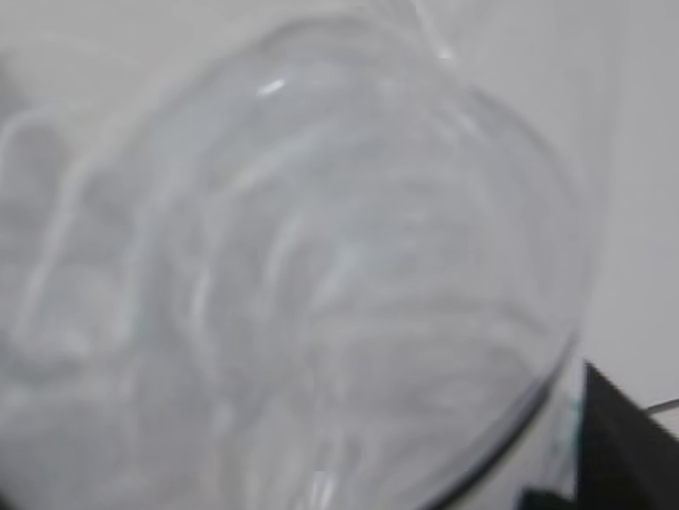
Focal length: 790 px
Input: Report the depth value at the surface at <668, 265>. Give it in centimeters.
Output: 33.9
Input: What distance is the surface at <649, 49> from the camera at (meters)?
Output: 0.332
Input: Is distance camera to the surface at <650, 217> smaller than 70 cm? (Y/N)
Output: Y.
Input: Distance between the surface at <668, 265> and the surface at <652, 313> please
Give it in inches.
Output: 0.9
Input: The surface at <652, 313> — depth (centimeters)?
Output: 34.4
